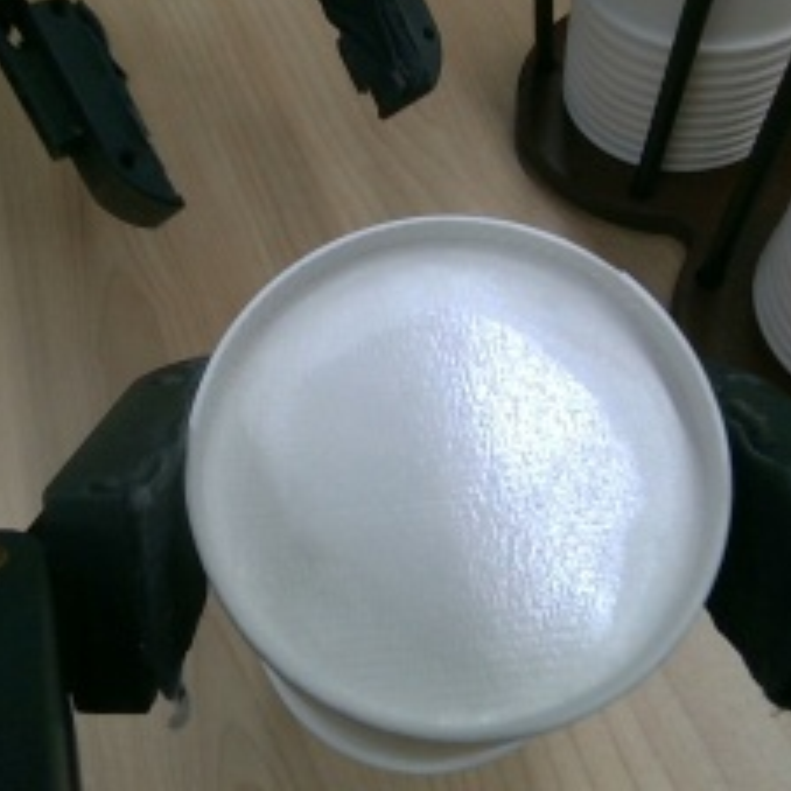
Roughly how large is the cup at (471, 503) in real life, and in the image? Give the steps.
Actual span: about 5.3 cm
Opposite edges: (339, 239), (577, 714)
Span in the image = sqrt((577 - 339)^2 + (714 - 239)^2) = 531 px
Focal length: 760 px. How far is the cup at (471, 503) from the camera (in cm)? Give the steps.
Depth = focal length * actual span / span in the image = 760 * 5.3 / 531 = 7.6 cm
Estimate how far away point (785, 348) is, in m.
0.208
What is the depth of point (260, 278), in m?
0.265
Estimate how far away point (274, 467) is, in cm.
8.0
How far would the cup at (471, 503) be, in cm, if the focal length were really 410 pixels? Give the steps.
Depth = focal length * actual span / span in the image = 410 * 5.3 / 531 = 4.1 cm
